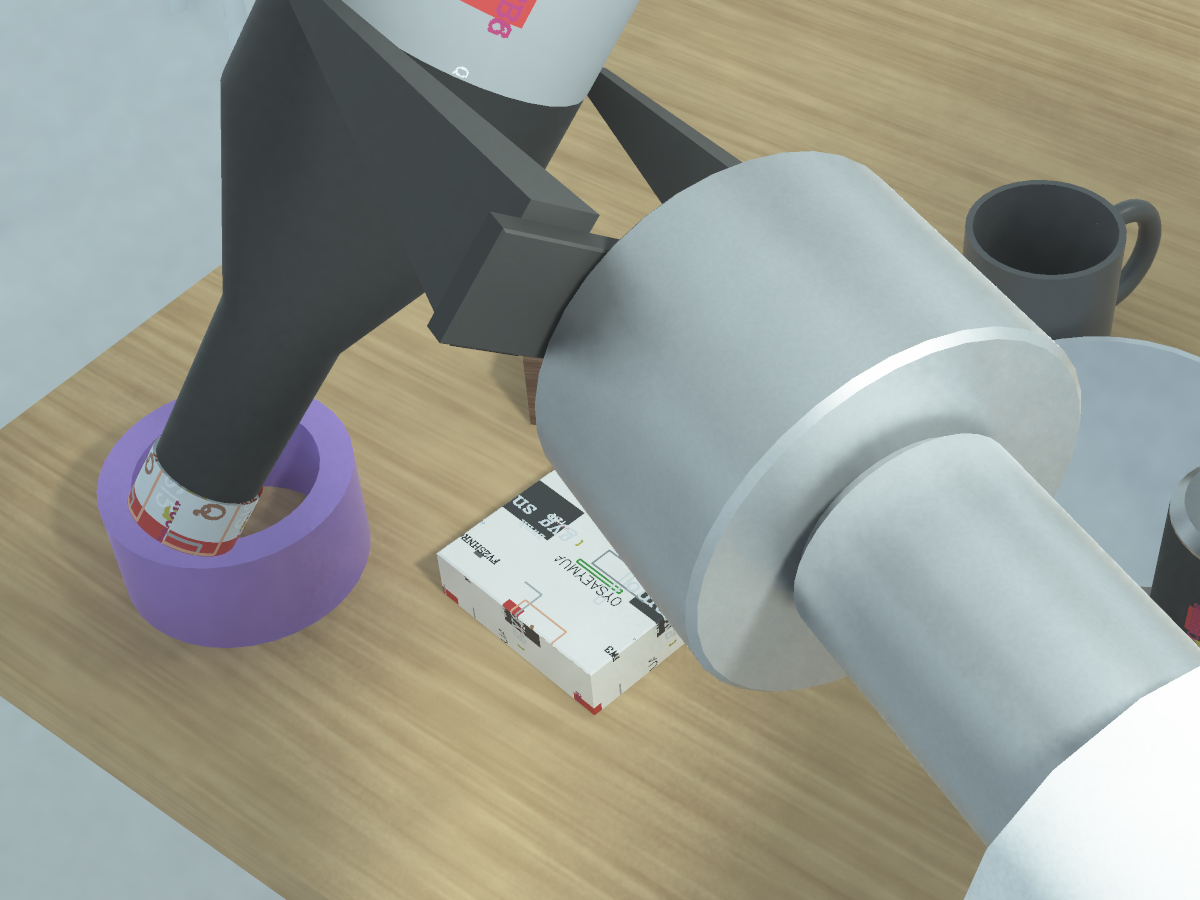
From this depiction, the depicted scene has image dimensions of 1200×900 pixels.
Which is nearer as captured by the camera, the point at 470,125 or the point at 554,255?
the point at 554,255

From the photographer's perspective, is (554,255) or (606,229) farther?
(606,229)

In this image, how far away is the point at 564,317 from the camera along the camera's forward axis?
13.48 inches

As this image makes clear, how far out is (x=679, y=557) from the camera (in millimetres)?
321

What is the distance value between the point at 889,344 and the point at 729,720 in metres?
0.451

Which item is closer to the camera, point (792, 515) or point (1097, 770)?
point (1097, 770)

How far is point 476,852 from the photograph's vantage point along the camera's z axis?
70.9 centimetres

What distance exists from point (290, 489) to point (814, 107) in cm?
35.8

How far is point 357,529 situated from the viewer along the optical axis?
795mm

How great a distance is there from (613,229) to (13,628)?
0.344 meters

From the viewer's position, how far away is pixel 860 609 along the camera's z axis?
1.026ft

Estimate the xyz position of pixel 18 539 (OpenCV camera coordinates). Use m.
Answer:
(-0.247, 0.038, 0.834)

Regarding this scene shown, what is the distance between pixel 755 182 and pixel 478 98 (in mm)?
100

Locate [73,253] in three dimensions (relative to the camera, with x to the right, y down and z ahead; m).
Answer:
(-0.660, -0.246, 2.457)

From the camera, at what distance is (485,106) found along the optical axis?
1.376 ft

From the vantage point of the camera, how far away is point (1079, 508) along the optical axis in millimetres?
804

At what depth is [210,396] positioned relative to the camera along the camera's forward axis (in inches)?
18.77
